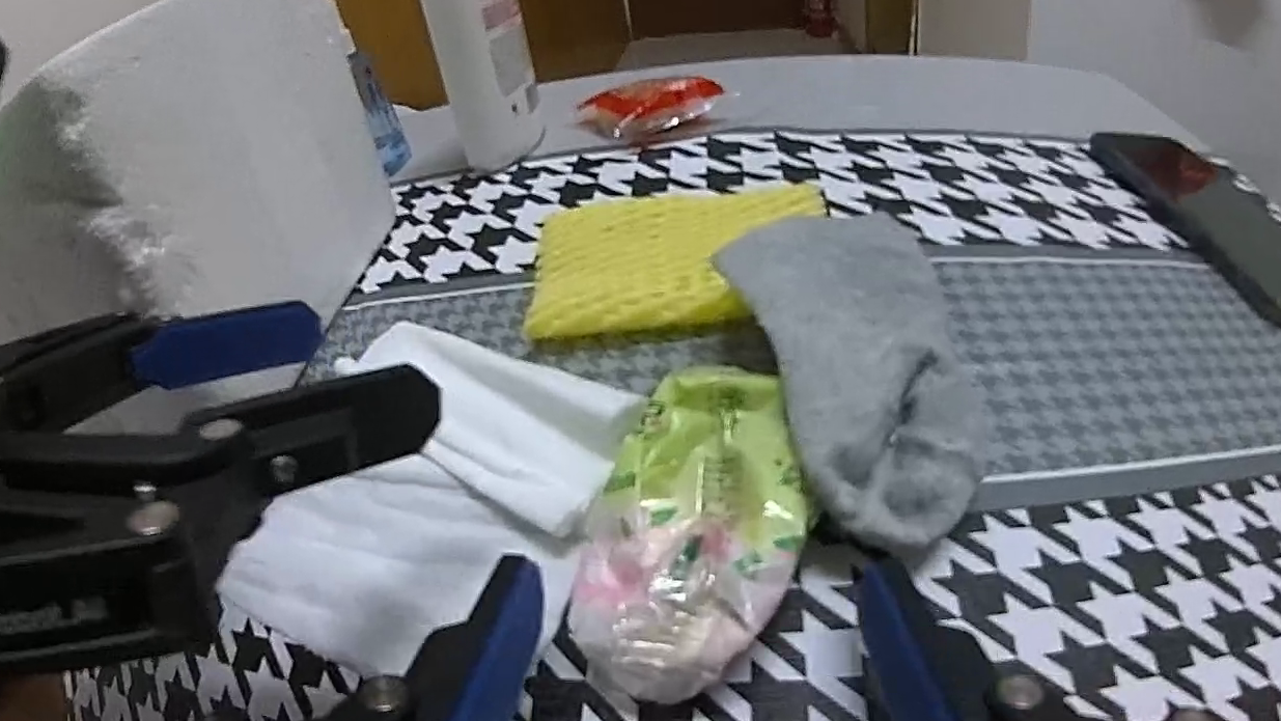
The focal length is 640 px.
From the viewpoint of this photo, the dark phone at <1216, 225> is 21.8 cm away.
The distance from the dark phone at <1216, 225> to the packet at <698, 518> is 28.1 cm.
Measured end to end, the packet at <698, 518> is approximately 7.5 cm.
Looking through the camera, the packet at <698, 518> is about 13.0 cm away.
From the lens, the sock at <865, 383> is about 14.4 cm away.
